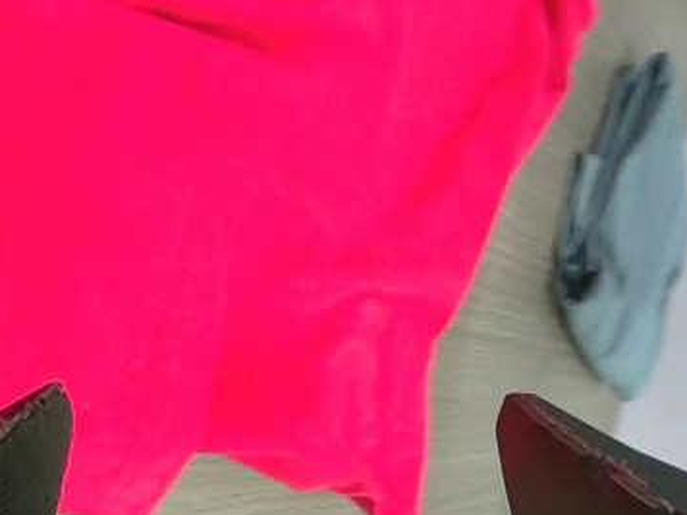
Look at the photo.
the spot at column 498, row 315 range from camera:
0.497 m
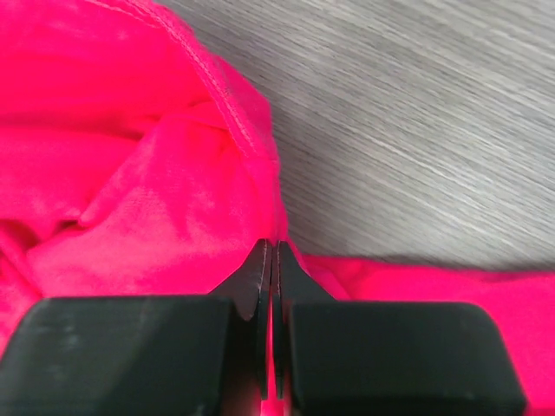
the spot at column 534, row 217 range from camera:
0.167 m
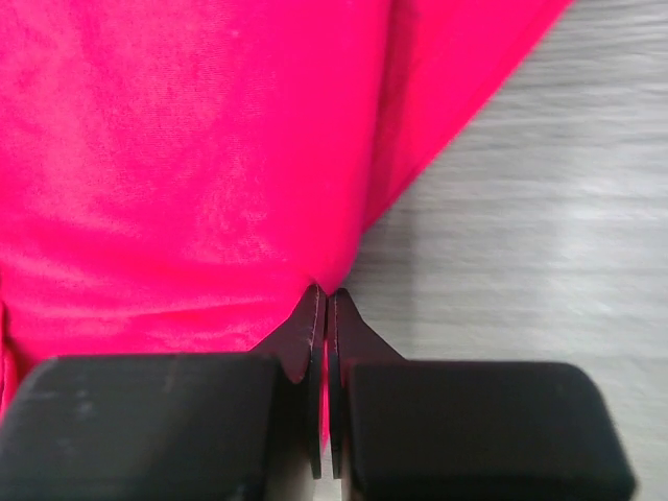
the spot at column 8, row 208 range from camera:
0.170 m
